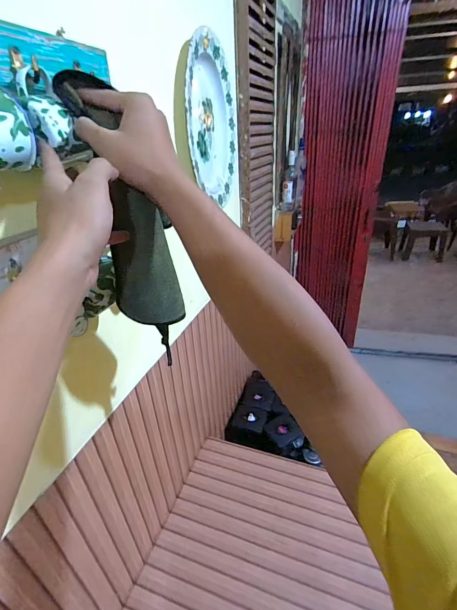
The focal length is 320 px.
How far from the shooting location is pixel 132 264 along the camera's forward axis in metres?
0.399

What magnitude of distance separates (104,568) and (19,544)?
286 mm

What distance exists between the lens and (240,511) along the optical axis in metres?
0.881

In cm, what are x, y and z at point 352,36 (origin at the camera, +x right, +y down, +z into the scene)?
(69.2, -149.5, 176.8)

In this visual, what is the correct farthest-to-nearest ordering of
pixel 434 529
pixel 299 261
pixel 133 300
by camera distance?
1. pixel 299 261
2. pixel 133 300
3. pixel 434 529

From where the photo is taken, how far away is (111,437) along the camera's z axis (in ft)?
2.000

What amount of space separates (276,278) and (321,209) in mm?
2049

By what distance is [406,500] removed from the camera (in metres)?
0.206

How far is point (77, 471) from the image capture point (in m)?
0.531

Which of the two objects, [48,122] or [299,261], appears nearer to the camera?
[48,122]

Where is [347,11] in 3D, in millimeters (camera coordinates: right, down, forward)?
(645, -1590, 1721)

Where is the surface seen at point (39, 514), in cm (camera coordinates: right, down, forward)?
(-28.0, 31.0, 47.0)

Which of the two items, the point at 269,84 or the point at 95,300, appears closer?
the point at 95,300

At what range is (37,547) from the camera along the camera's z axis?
0.474m

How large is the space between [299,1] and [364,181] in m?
1.024

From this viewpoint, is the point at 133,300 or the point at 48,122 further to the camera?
the point at 133,300

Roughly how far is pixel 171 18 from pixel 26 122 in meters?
0.903

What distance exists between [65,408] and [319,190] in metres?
2.042

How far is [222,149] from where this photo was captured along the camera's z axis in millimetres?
899

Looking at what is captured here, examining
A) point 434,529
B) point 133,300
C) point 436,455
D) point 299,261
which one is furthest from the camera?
point 299,261

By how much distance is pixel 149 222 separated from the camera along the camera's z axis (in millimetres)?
382

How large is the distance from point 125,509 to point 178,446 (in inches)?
9.26

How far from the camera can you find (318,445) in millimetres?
270
